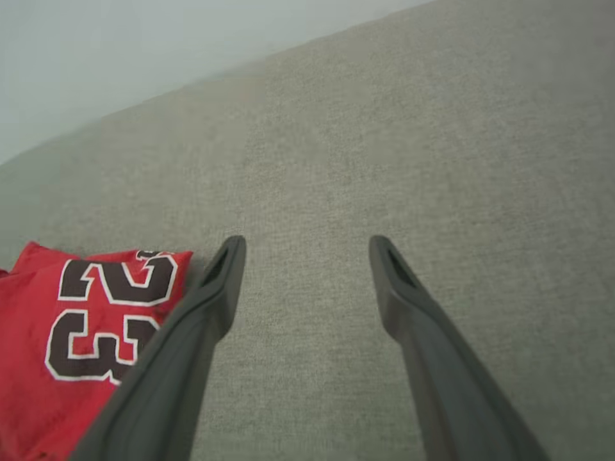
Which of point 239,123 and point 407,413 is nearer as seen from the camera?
point 407,413

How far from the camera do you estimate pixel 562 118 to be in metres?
0.208

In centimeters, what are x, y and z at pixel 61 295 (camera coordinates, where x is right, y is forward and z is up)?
(-16.4, 20.5, -4.4)

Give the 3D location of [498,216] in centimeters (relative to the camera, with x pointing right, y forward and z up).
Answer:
(11.6, 18.8, 0.9)

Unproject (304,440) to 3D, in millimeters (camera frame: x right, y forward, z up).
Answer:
(-1, 169, -114)

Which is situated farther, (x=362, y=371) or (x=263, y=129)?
(x=263, y=129)

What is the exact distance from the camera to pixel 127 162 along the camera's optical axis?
0.357 meters

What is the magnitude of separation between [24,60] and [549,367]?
2.973 feet

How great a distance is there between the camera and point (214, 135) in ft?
1.076

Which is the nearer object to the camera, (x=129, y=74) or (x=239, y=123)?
(x=239, y=123)

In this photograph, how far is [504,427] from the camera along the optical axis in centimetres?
5.4

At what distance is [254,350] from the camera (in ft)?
0.647

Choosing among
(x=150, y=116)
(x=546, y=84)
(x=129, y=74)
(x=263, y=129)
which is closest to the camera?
(x=546, y=84)

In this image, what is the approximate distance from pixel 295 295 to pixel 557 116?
217 millimetres

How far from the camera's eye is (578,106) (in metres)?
0.209

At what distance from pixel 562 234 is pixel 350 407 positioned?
15.2cm

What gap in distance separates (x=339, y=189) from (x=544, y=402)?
167 mm

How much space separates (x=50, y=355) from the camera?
7.69 inches

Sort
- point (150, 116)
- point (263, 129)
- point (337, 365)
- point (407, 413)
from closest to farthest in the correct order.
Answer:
1. point (407, 413)
2. point (337, 365)
3. point (263, 129)
4. point (150, 116)

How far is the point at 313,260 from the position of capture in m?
0.211

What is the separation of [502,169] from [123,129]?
0.455 m

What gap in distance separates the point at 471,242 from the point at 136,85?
69.8cm

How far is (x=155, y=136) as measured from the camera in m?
0.376
